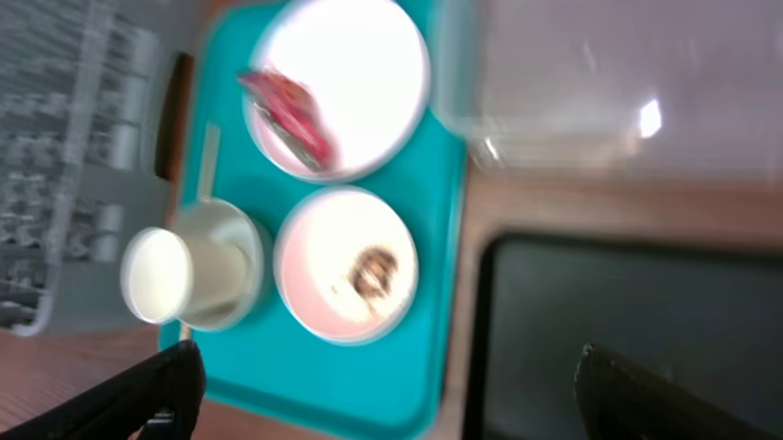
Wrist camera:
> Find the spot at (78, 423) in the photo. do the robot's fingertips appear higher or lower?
higher
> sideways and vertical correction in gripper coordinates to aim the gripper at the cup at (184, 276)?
left 16.5 cm and down 10.3 cm
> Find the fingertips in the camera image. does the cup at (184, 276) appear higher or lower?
higher
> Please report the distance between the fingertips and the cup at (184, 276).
27.7 cm
